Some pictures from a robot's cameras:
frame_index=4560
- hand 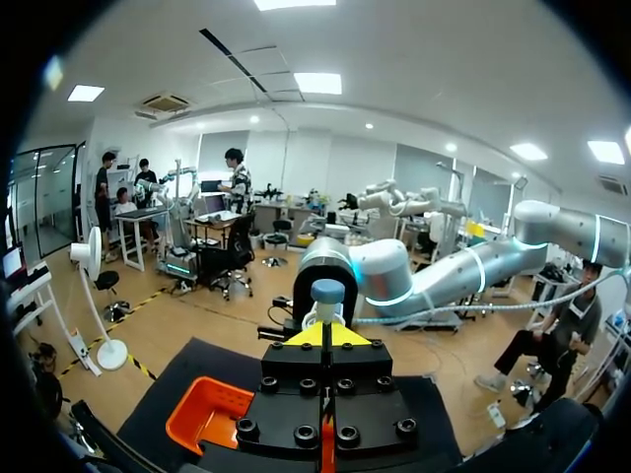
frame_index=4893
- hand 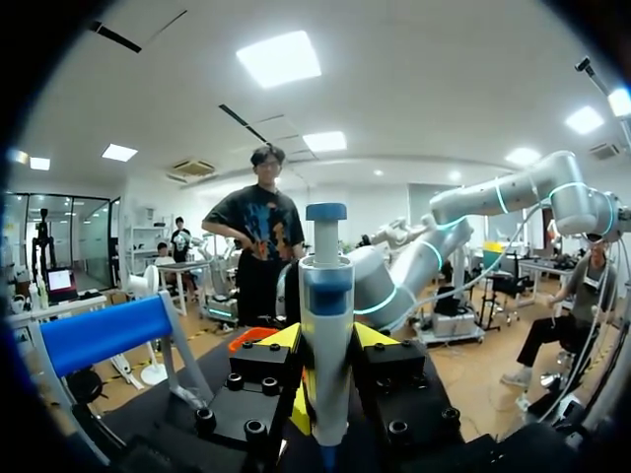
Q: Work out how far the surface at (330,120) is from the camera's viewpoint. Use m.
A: 2.36 m
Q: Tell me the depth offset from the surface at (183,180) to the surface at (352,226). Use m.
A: 1.40 m
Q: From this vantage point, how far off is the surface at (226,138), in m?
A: 2.54 m
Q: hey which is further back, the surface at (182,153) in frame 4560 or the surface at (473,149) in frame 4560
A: the surface at (182,153) in frame 4560
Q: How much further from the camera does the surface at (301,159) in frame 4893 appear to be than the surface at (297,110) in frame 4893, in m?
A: 1.64 m
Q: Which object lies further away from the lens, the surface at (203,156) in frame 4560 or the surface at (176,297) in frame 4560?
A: the surface at (203,156) in frame 4560
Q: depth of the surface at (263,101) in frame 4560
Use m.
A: 2.88 m
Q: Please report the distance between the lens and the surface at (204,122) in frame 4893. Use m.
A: 1.98 m
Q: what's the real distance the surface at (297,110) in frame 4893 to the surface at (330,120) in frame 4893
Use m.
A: 0.48 m
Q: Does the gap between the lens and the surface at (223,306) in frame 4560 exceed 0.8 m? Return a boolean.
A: true
